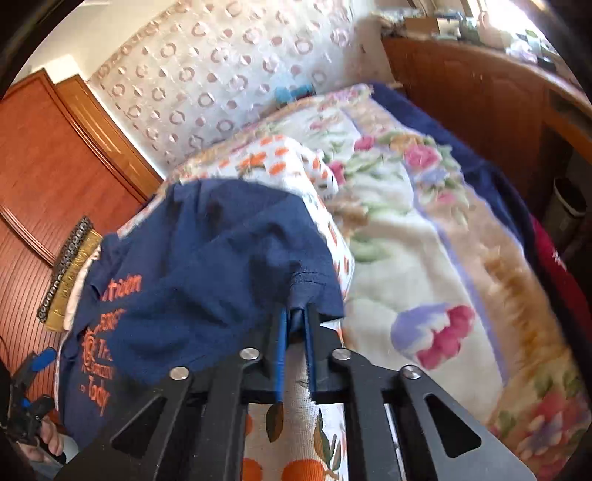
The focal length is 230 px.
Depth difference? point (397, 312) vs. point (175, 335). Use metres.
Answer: About 0.195 m
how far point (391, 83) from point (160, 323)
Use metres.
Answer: About 2.073 m
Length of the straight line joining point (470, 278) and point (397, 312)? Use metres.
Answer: About 0.156 m
